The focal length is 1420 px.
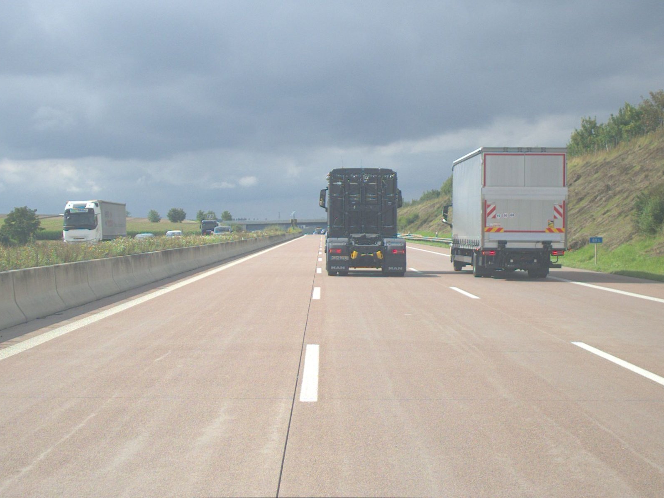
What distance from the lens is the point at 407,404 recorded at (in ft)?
40.6

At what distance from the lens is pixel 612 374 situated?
49.0 feet

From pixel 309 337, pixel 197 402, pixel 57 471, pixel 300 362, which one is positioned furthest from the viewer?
pixel 309 337

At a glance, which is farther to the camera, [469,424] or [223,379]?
[223,379]

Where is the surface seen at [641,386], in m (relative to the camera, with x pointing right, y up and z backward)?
(3.01, -1.32, -13.89)

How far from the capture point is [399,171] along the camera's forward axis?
4812cm

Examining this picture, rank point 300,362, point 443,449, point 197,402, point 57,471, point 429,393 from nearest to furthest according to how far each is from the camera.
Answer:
point 57,471, point 443,449, point 197,402, point 429,393, point 300,362

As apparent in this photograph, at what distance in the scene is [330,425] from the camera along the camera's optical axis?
11.0m

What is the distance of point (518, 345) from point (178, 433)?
348 inches

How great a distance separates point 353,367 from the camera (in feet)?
50.9

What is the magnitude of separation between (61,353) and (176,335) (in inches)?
116

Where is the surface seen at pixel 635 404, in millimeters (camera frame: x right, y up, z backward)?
(2628, -1332, -12353)

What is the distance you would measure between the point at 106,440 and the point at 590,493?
358cm

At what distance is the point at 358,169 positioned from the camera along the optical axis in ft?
157

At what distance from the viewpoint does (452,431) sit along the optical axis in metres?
10.7

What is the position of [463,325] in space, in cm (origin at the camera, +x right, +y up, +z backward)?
(203, -118, -2206)

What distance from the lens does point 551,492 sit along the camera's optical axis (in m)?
8.38

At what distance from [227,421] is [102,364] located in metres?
4.88

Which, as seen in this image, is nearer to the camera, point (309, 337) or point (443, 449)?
point (443, 449)

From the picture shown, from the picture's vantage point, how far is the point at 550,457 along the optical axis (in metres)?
9.56

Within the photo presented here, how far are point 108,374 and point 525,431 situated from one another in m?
5.35

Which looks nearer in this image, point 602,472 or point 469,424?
point 602,472

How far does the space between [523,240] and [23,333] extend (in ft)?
76.5
